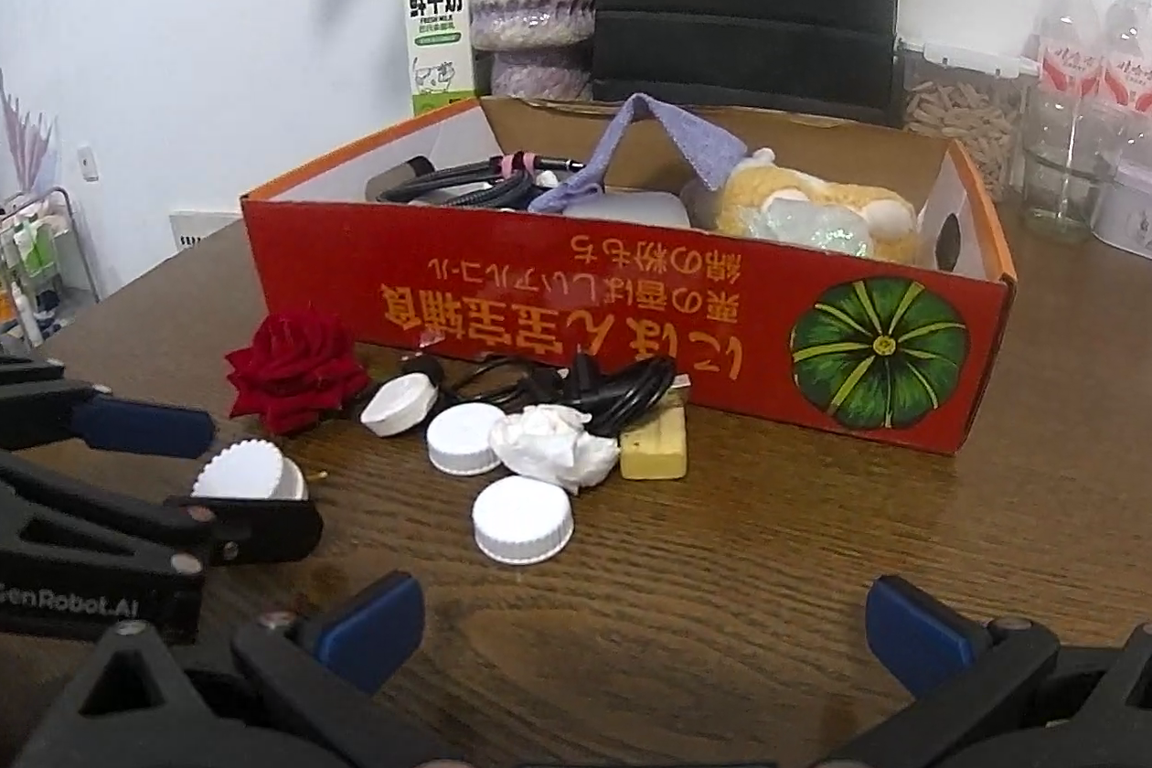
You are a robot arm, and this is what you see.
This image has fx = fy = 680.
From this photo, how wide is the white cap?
Roughly 29 mm.

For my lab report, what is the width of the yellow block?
Maybe 21 mm.

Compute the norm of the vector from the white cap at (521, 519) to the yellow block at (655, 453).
My estimate is 48 mm.

